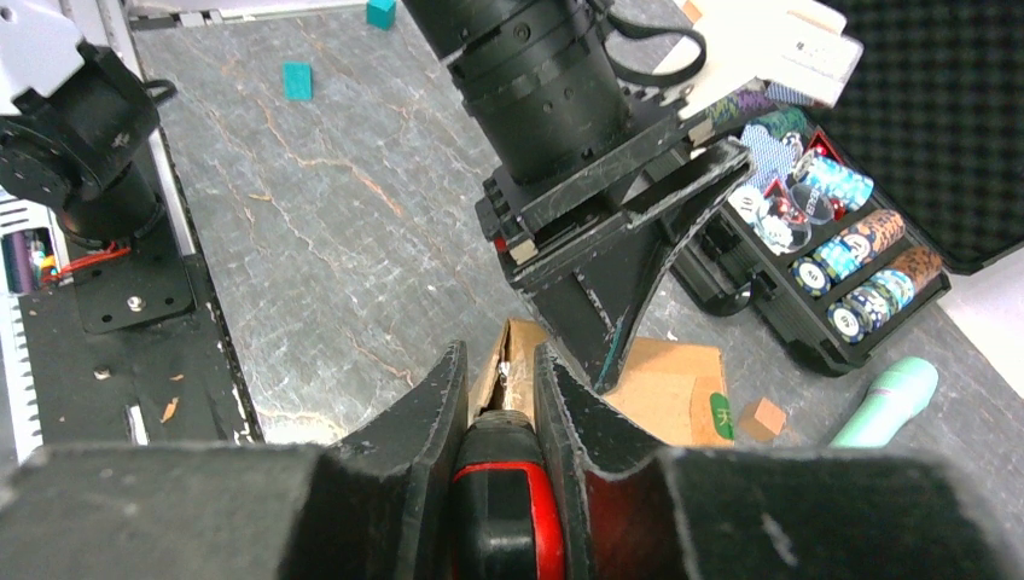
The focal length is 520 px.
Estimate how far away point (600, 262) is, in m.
0.21
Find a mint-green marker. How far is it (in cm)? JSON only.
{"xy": [901, 392], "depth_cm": 47.5}
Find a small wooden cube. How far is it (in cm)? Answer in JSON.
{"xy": [762, 417], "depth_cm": 44.4}
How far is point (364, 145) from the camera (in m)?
0.52
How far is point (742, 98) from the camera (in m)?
0.59
